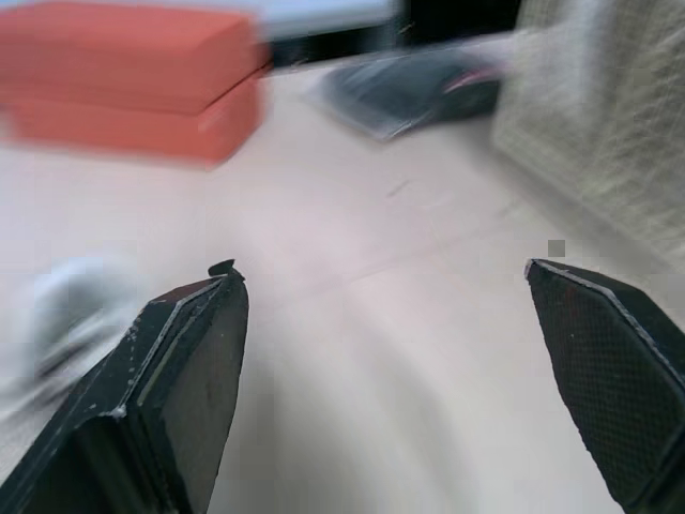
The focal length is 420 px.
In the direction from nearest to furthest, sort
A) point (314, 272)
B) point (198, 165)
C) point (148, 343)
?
point (148, 343) < point (314, 272) < point (198, 165)

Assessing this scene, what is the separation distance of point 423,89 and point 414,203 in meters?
0.176

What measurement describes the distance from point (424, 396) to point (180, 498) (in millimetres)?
147

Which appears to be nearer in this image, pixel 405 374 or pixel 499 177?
pixel 405 374

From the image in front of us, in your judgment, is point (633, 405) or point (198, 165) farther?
point (198, 165)

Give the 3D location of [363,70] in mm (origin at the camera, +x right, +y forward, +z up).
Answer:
(20, 482, 212)

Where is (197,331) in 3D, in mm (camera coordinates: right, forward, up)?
(-24, 67, -12)

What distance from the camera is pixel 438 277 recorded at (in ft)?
0.824

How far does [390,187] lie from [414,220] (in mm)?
43

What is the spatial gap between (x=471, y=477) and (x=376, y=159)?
0.261 m

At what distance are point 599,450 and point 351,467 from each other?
0.389ft

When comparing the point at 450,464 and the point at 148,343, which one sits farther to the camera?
the point at 450,464

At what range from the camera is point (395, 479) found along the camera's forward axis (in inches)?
6.55

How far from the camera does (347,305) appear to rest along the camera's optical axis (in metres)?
0.236

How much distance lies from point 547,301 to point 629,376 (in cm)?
2.9

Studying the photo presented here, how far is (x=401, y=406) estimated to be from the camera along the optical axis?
19.0cm

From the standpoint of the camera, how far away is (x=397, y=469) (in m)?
0.169

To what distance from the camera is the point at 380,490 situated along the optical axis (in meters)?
0.163

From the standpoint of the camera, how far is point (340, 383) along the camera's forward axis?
7.82 inches

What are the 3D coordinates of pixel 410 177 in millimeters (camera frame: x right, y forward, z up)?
(52, 338, 62)

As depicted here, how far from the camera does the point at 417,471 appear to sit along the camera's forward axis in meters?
0.168

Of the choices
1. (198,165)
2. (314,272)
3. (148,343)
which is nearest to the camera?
(148,343)

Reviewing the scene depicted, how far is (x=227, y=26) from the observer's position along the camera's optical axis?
0.321 metres
